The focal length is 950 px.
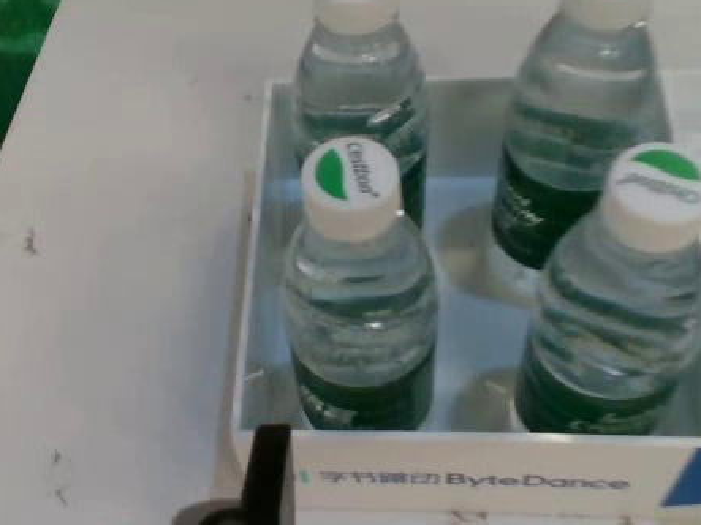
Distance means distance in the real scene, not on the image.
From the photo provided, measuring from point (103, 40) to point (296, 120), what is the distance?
26.6cm

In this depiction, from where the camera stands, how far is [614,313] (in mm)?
327

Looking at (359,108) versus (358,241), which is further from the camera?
(359,108)

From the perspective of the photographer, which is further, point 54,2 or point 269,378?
point 54,2

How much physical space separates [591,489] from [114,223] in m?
0.295

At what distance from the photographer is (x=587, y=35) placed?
364 millimetres

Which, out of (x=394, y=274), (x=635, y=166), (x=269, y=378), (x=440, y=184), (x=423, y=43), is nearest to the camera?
(x=635, y=166)

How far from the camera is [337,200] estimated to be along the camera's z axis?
30.1cm

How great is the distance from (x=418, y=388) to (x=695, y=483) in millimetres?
119

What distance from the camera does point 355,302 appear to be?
1.092ft

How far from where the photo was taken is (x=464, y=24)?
61.5 cm

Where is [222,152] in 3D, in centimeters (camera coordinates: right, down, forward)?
(-7.6, -6.5, 56.6)

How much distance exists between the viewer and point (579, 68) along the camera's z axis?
0.374m

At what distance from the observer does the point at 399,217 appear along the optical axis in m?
0.323

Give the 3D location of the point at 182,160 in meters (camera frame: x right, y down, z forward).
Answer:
(-0.099, -0.060, 0.565)

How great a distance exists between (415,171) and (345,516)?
161mm

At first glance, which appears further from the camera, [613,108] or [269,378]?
[269,378]

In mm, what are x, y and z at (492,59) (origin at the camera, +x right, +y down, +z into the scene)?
(88, -125, 597)

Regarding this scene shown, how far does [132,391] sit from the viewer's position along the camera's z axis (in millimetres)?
479

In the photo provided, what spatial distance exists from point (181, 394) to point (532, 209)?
0.194m

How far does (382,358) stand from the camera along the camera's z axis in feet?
1.166

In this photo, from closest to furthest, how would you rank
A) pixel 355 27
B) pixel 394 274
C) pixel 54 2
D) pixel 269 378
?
pixel 394 274 → pixel 355 27 → pixel 269 378 → pixel 54 2

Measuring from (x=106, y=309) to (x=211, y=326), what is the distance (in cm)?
5.8
